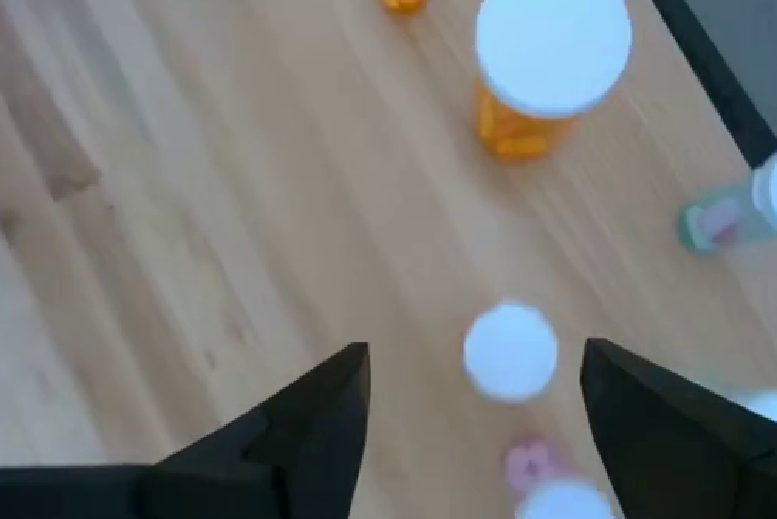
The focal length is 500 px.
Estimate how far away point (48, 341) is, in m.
0.352
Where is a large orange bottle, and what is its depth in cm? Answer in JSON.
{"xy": [551, 65], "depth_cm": 14.3}
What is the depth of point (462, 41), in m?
0.211
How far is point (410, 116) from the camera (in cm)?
20.9
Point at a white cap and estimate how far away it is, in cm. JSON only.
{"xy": [513, 350], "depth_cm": 14.1}
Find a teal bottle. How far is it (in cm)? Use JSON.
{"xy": [773, 205], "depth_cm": 14.6}
